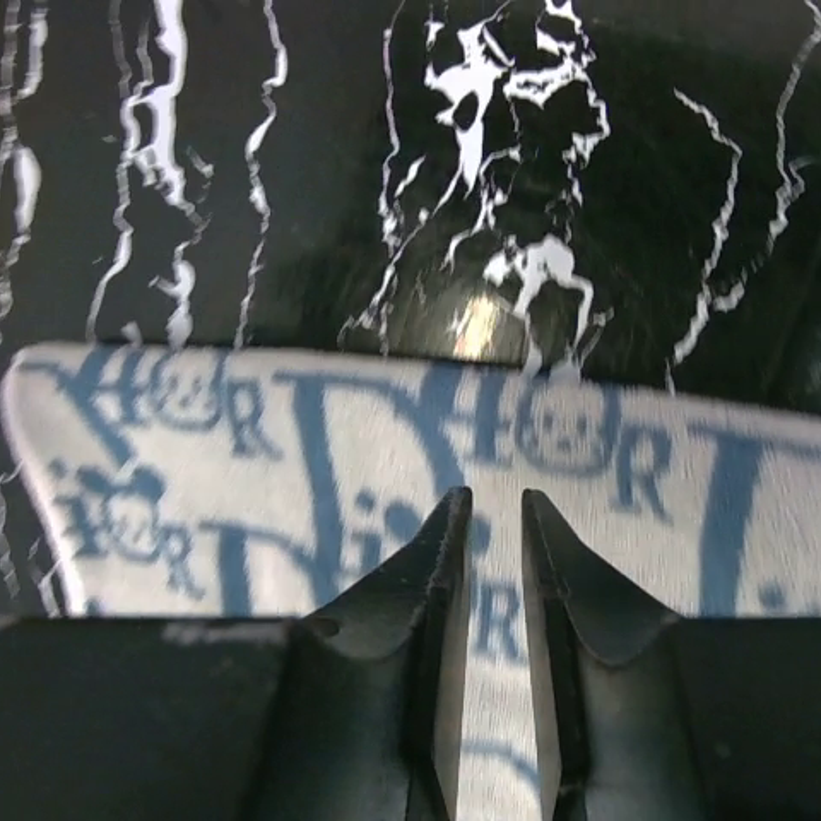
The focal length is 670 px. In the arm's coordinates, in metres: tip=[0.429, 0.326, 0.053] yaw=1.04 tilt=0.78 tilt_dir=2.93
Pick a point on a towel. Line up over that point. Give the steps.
Towel: pixel (206, 483)
Spot straight below the gripper: (528, 477)
Offset right in the image ≈ -0.103 m
Offset up in the image ≈ -0.008 m
Image right, in the arm's axes = (cos(yaw), sin(yaw)) = (cos(1.04), sin(1.04)) = (0.506, 0.862)
Image up, in the arm's axes = (-sin(yaw), cos(yaw)) = (-0.862, 0.506)
Move = offset right * image right + offset up * image up = -0.103 * (0.506, 0.862) + (-0.008) * (-0.862, 0.506) = (-0.045, -0.093) m
Target = tip + move = (0.429, 0.326) + (-0.045, -0.093) = (0.384, 0.233) m
Length of the move = sqrt((-0.045)^2 + (-0.093)^2) = 0.103 m
Lined up to begin with (within 0.02 m)? 0.103 >= 0.02, so no
